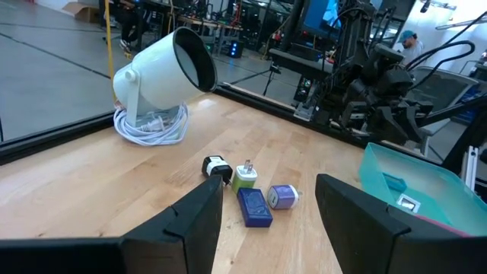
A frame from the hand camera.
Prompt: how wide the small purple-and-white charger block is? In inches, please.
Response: 1.8 in

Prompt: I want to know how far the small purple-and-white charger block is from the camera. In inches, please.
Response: 13.9 in

